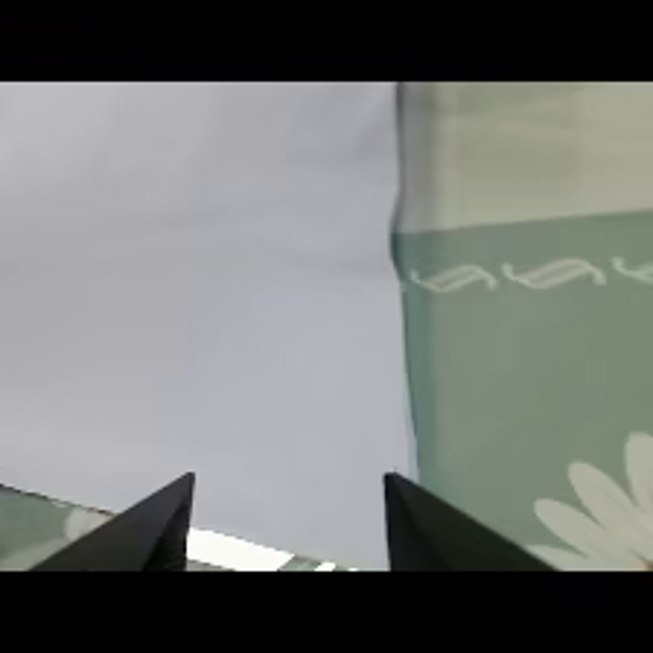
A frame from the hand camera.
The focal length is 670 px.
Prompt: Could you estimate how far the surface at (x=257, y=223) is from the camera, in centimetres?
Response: It's about 29.1 cm away.

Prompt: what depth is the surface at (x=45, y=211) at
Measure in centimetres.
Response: It's 37.1 cm away.

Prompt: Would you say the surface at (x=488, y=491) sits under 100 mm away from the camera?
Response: no

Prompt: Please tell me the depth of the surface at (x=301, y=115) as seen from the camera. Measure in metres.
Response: Depth: 0.266 m.

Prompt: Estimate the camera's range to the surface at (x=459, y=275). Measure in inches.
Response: Estimated at 9.6 in.

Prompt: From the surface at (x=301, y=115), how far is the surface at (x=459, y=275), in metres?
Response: About 0.090 m.

